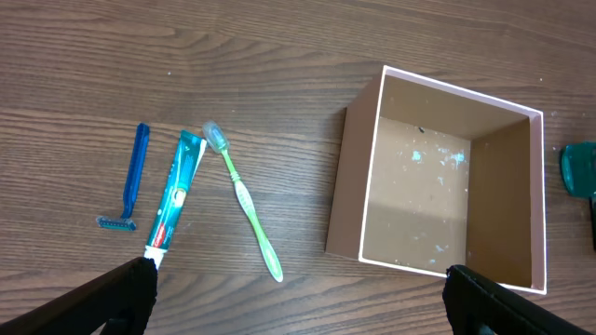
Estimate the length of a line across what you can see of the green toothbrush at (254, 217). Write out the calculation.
Physical size ≈ 18.5 cm
Edge pixels: (208, 121), (282, 276)
Size in pixels = √((282 − 208)² + (276 − 121)²) = 172 px
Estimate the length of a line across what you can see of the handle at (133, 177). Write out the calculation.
Physical size ≈ 9.9 cm
Edge pixels: (125, 217), (145, 125)
Size in pixels = √((145 − 125)² + (217 − 125)²) = 94 px
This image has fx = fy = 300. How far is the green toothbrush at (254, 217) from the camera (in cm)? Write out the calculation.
Depth = focal length × physical size ÷ size in pixels = 300 × 18.5 ÷ 172 = 32.3 cm
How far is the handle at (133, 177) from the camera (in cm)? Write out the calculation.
Depth = focal length × physical size ÷ size in pixels = 300 × 9.9 ÷ 94 = 31.6 cm
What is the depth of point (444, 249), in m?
0.373
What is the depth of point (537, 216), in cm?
29.4
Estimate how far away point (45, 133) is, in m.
0.311
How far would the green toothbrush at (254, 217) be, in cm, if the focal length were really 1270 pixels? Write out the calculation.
Depth = focal length × physical size ÷ size in pixels = 1270 × 18.5 ÷ 172 = 136.6 cm
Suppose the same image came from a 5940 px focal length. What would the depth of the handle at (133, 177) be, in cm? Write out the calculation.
Depth = focal length × physical size ÷ size in pixels = 5940 × 9.9 ÷ 94 = 625.6 cm
